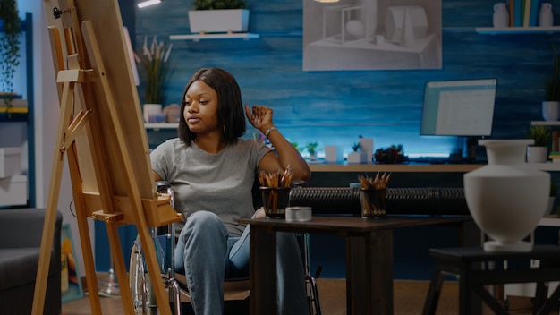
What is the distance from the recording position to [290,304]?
3.07 m

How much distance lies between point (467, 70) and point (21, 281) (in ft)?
9.42

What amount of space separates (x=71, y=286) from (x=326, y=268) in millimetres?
1565

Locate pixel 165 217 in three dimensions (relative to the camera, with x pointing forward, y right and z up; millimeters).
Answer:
(2641, -353, -182)

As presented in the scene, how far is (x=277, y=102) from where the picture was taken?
5504 mm

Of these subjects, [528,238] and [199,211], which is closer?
[199,211]

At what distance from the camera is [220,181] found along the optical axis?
3430mm

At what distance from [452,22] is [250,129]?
4.72 feet

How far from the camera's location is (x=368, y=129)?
5379 mm

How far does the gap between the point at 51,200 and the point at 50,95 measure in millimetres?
2582

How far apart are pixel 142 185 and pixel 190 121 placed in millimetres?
834

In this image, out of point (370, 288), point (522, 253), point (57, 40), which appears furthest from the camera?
point (57, 40)

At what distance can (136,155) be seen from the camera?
103 inches

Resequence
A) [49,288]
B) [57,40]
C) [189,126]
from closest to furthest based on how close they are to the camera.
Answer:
[57,40] < [189,126] < [49,288]

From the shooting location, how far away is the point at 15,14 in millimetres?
4887

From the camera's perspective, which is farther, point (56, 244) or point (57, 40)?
point (56, 244)

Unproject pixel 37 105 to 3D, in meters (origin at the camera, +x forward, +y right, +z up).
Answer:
(5.04, -1.42, 0.31)

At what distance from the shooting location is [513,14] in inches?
197

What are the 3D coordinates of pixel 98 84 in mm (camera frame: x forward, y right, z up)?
(2650, -558, 224)

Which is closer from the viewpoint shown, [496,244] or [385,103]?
[496,244]

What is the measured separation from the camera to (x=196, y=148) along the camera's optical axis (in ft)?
11.5

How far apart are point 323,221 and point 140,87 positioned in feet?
11.3

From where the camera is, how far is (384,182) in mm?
2562
